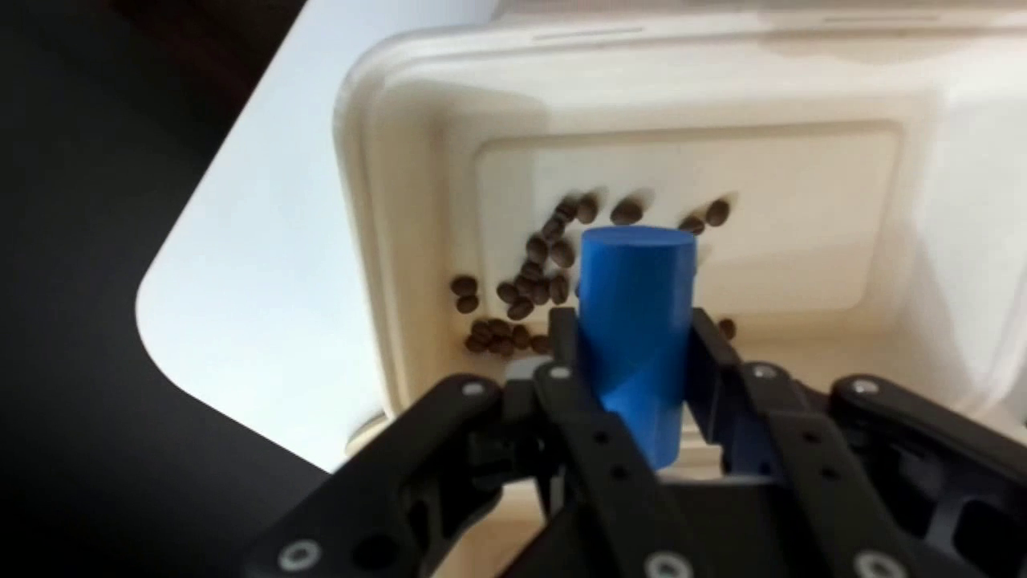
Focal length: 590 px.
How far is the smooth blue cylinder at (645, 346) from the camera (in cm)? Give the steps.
Actual size ≈ 2.7 cm
Opposite edges: (579, 340), (686, 350)
Size in pixels = √((686 − 579)² + (350 − 340)²) = 107 px
Depth = focal length × actual size / size in pixels = 590 × 2.7 / 107 = 14.9 cm
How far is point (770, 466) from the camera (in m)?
0.098
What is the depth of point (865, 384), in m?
0.119
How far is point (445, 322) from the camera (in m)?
0.251
